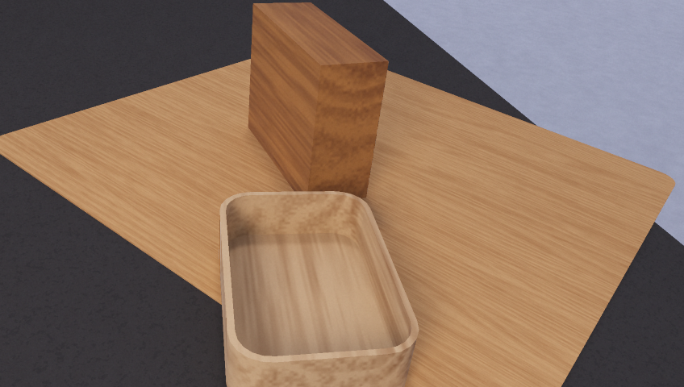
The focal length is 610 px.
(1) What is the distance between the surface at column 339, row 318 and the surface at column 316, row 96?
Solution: 107 mm
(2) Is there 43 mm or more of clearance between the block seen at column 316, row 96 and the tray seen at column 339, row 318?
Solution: no
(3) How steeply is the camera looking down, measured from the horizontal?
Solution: 32 degrees
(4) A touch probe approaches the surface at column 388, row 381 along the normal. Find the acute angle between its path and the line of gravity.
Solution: 90 degrees
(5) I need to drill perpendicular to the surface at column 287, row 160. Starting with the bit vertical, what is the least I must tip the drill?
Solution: 90 degrees
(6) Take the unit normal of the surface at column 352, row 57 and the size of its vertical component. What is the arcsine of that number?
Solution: 90 degrees
